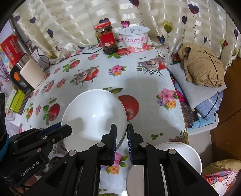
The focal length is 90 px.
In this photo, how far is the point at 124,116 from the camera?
11.9 centimetres

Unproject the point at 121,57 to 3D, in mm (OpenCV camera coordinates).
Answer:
(6, -169, 317)

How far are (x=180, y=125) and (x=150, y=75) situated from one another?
15.5cm

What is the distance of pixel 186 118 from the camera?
40.5 centimetres

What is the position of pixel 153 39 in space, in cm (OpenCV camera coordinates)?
(16.0, -29.8, 34.5)

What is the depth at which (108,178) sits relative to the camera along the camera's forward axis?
0.459ft

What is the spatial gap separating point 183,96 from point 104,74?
422 mm

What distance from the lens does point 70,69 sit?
0.369m

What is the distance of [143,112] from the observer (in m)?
0.195

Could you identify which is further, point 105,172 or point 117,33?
point 117,33

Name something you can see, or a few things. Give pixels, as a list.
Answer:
- brown sack (202, 64)

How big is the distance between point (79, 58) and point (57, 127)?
1.301ft

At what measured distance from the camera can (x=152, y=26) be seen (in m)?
0.269

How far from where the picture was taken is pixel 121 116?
132 mm

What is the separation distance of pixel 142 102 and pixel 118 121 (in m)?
0.085

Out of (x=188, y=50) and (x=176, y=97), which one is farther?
(x=188, y=50)

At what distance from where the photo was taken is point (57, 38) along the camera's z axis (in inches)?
12.70

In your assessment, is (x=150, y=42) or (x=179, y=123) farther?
(x=150, y=42)
